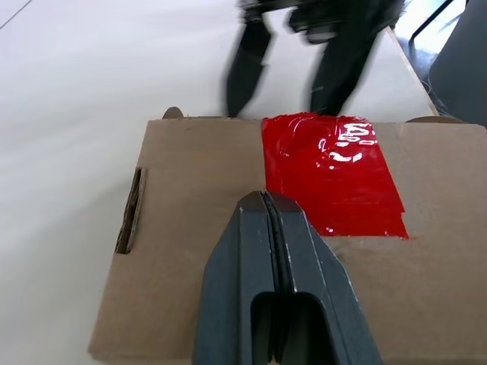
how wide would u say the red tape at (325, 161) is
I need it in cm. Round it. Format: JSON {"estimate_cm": 5}
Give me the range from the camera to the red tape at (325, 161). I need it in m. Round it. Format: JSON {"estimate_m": 0.11}
